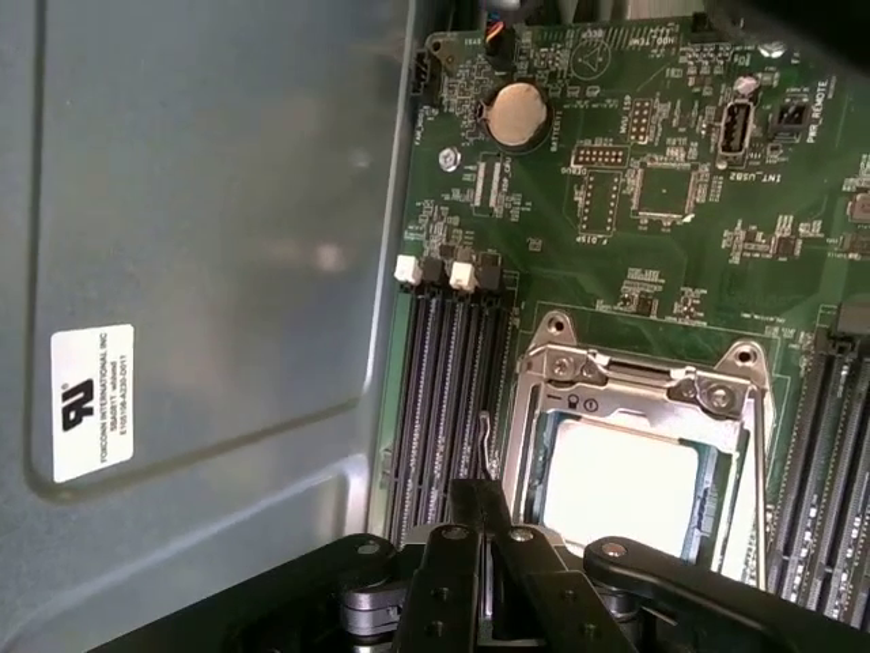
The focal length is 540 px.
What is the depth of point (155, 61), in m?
0.106
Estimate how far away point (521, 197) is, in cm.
17.9
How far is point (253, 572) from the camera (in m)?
0.166
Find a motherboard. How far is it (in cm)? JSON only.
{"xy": [635, 191], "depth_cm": 16.4}
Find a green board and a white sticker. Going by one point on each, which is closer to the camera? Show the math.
Green board: at (674, 250), depth: about 16.1 cm
White sticker: at (91, 359), depth: about 10.5 cm
Depths: 10.5 < 16.1
Closer to the camera: white sticker
